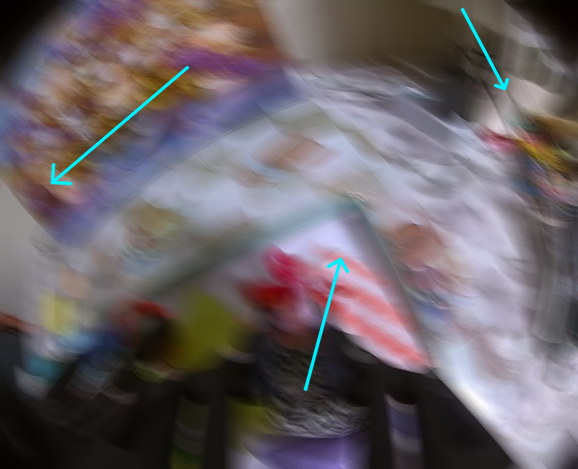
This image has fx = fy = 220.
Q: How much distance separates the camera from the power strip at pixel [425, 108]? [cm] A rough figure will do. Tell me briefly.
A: Looks like 19 cm.
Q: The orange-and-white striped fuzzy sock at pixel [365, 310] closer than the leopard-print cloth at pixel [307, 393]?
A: no
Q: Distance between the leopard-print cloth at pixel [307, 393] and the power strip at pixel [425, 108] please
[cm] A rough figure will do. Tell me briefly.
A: Straight line: 30 cm.
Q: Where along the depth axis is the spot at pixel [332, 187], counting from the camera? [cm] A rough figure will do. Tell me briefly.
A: Maybe 20 cm.
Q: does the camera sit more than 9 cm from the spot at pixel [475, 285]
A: yes
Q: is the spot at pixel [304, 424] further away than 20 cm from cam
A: no
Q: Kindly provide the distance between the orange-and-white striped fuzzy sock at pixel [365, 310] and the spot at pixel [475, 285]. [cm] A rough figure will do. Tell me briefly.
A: About 11 cm.
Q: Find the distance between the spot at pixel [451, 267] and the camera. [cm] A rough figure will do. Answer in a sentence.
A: It's about 15 cm away.
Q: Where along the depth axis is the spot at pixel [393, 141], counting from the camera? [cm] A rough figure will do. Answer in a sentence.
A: The spot at pixel [393, 141] sits about 21 cm away.
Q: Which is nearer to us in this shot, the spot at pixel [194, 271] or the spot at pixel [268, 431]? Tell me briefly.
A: Should be the spot at pixel [268, 431].
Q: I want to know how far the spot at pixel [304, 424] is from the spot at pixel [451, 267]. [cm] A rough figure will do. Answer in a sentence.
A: I get 16 cm.
